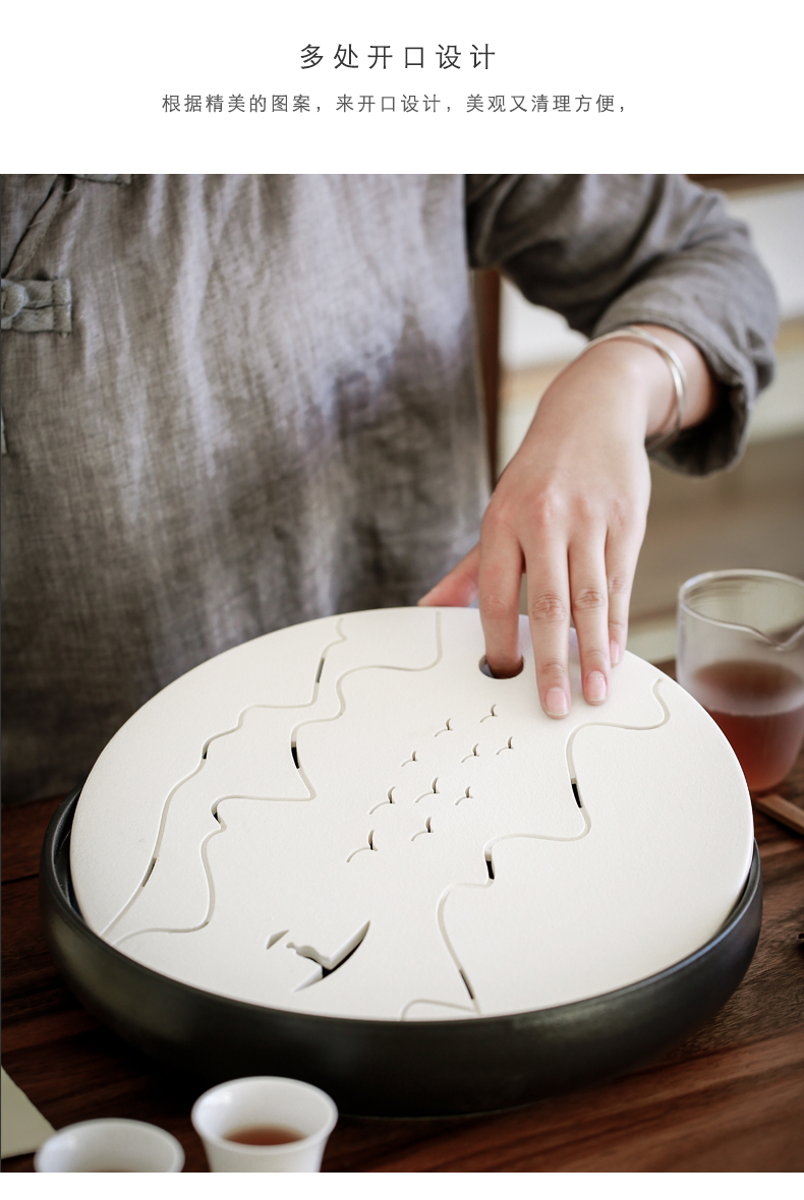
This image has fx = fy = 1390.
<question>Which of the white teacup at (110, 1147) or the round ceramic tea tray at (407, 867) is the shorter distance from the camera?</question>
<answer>When the white teacup at (110, 1147) and the round ceramic tea tray at (407, 867) are compared by distance to the camera, the closer is the white teacup.</answer>
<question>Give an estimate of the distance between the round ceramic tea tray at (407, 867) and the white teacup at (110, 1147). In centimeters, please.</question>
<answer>Taking depth into account, the round ceramic tea tray at (407, 867) and the white teacup at (110, 1147) are 16.0 centimetres apart.</answer>
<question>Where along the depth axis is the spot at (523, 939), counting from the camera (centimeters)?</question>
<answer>From where the picture was taken, the spot at (523, 939) is about 55.4 centimetres away.</answer>
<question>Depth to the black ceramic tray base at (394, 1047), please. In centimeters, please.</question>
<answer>From the viewpoint of this photo, the black ceramic tray base at (394, 1047) is 52.3 centimetres away.</answer>
